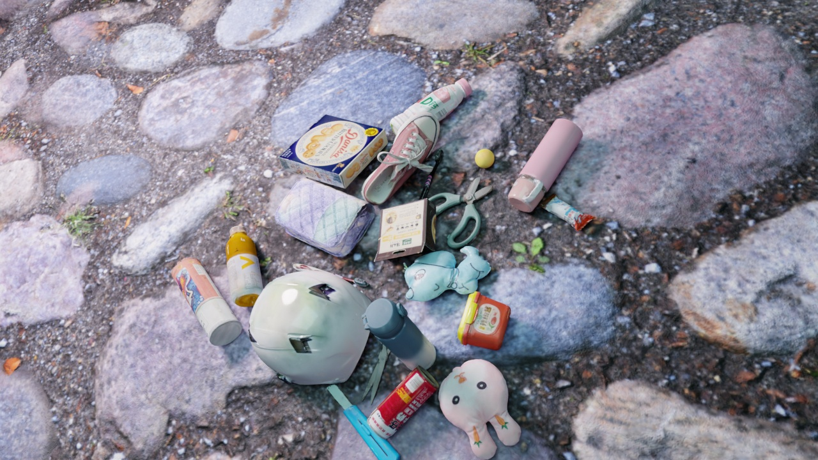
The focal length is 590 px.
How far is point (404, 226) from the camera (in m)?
1.161
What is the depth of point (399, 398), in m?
1.006
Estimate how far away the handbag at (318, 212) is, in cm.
127.2
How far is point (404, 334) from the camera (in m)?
0.974
